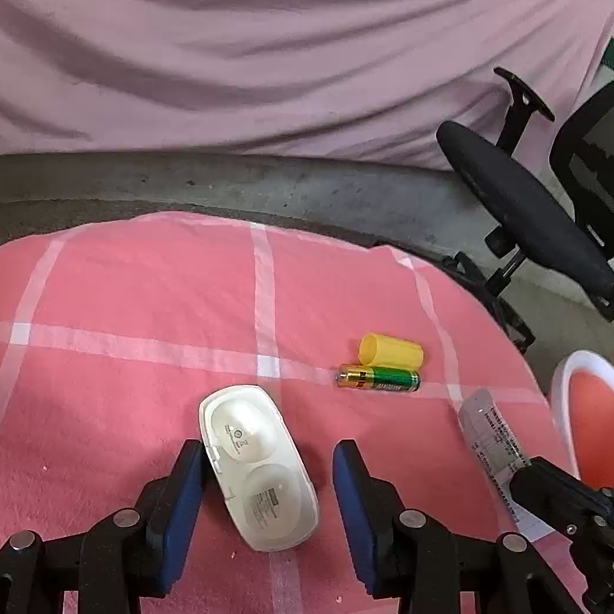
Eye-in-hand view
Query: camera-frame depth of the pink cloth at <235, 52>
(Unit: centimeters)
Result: About 54.1 cm from the camera.
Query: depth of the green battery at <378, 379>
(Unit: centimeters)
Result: About 15.1 cm from the camera.
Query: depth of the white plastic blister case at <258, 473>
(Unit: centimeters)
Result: About 11.2 cm from the camera.
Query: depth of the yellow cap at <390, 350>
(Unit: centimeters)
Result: About 15.7 cm from the camera.
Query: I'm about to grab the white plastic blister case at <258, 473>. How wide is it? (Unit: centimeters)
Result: My estimate is 2.8 cm.
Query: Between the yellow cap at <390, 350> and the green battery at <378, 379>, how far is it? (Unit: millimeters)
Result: That's roughly 16 mm.
